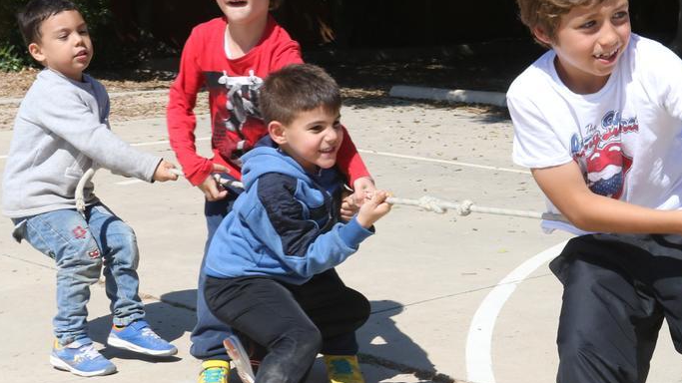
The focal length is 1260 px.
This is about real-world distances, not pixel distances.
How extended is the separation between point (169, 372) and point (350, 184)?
3.86 feet

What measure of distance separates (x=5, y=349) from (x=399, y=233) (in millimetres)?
2881

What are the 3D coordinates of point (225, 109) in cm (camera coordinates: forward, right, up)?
(493, -45, 32)

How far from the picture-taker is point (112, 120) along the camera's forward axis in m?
14.2

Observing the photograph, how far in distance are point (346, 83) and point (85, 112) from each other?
14.1 meters

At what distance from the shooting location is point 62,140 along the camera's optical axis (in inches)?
208

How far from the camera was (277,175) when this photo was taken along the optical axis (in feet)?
14.3

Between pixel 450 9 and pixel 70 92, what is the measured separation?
70.0 feet

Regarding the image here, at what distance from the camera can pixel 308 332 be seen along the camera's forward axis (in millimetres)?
4213

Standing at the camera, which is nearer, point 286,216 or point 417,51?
point 286,216

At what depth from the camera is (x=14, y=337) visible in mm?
5648

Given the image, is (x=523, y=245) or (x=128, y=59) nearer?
(x=523, y=245)

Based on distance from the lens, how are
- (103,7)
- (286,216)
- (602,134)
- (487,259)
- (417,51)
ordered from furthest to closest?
(417,51)
(103,7)
(487,259)
(286,216)
(602,134)

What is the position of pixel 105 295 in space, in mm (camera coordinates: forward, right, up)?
(6419, -1171, -520)

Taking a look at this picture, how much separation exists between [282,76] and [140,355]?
5.08 feet

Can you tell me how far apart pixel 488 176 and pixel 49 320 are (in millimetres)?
4826

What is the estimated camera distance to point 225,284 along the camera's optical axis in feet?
14.7

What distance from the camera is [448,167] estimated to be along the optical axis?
10531 millimetres

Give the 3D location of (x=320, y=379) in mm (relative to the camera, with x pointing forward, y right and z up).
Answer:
(5065, -82, -749)

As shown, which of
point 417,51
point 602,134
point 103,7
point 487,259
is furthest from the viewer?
point 417,51

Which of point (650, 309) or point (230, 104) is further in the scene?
point (230, 104)

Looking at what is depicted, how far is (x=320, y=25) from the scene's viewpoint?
24.0 m

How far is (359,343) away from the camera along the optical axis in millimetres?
5428
